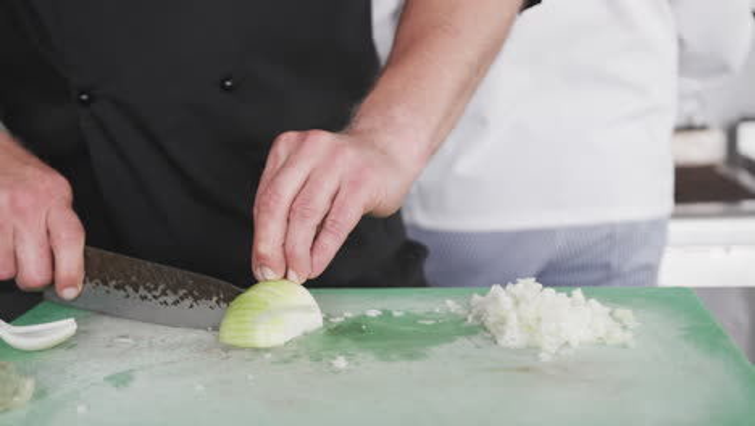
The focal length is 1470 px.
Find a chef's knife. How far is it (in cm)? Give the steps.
Pixel: (150, 292)
Opposite edges: (47, 289), (228, 304)
Span in the image = sqrt((228 - 47)**2 + (304 - 289)**2) = 182 px
Actual span ~ 15.8 cm
Depth = focal length * actual span / span in the image = 1470 * 15.8 / 182 = 127.6 cm
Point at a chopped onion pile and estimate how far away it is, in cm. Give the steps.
Pixel: (549, 318)
Opposite edges: (471, 309), (633, 328)
Span in the image = sqrt((633 - 471)**2 + (328 - 309)**2) = 163 px
Actual span ~ 13.0 cm
Depth = focal length * actual span / span in the image = 1470 * 13.0 / 163 = 117.2 cm
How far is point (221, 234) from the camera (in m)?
1.42
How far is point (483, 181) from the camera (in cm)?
164.2
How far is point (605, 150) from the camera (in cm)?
163.3
